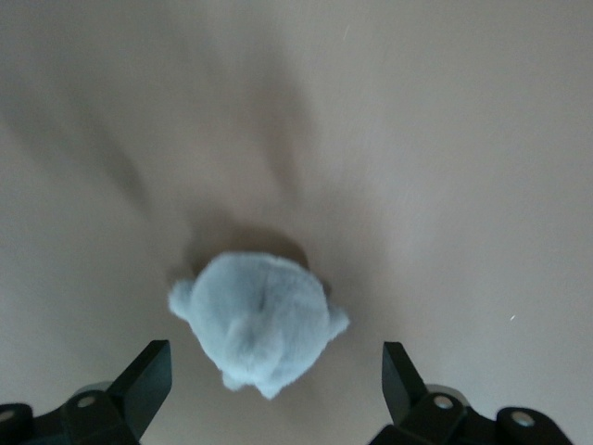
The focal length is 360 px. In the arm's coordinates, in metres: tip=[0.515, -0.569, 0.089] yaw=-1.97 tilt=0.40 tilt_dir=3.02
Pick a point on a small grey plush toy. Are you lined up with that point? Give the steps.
Small grey plush toy: at (258, 312)
Where the gripper would land: (270, 287)
Gap right in the picture ≈ -0.008 m
Gap up in the picture ≈ -0.009 m
Picture right, in the arm's axes = (cos(yaw), sin(yaw)) = (cos(-1.97), sin(-1.97)) = (-0.389, -0.921)
Picture up, in the arm's axes = (-sin(yaw), cos(yaw)) = (0.921, -0.389)
Move = gap right * picture right + gap up * picture up = -0.008 * (-0.389, -0.921) + (-0.009) * (0.921, -0.389) = (-0.005, 0.011) m
New position = tip + move = (0.515, -0.569) + (-0.005, 0.011) = (0.510, -0.558) m
Length of the move = sqrt((-0.005)^2 + 0.011^2) = 0.012 m
Lined up (within 0.02 m)? 0.012 < 0.02, so yes
